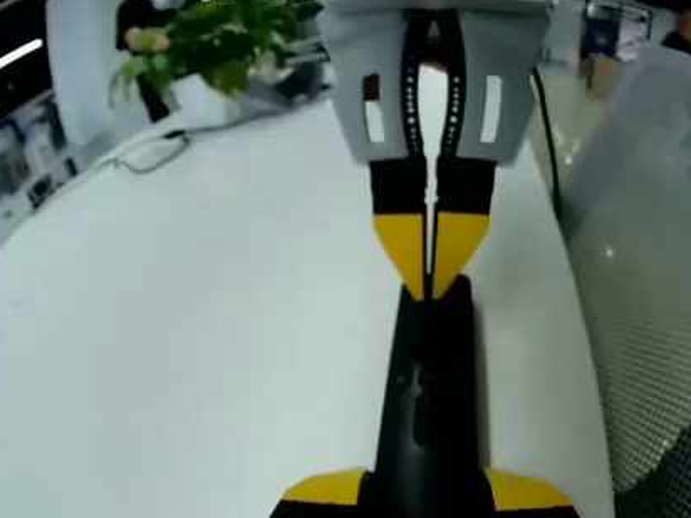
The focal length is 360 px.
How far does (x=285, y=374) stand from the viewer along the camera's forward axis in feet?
0.57

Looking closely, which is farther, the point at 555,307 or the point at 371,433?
the point at 555,307

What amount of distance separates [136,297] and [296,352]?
0.17 metres

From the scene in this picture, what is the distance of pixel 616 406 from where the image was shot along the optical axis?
0.433 feet

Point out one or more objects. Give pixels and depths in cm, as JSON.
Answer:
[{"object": "black remote control", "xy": [428, 414], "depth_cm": 12.7}, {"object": "white table", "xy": [160, 364], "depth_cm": 19.6}]

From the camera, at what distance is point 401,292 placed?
0.19 m

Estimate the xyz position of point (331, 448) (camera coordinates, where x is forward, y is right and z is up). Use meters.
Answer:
(0.139, -0.010, -0.081)

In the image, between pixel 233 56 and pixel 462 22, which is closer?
pixel 462 22

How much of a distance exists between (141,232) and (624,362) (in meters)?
0.45

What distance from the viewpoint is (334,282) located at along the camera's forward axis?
0.735ft

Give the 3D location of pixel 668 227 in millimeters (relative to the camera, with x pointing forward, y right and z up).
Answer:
(148, 192, 26)

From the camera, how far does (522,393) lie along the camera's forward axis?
0.446 feet

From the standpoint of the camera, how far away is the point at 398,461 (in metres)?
0.12

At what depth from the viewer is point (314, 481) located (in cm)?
9.2

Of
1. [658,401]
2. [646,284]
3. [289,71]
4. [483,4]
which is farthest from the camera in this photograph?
[289,71]

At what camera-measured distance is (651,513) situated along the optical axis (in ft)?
0.27

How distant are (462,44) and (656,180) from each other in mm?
166

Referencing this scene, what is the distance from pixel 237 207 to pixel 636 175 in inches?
13.49
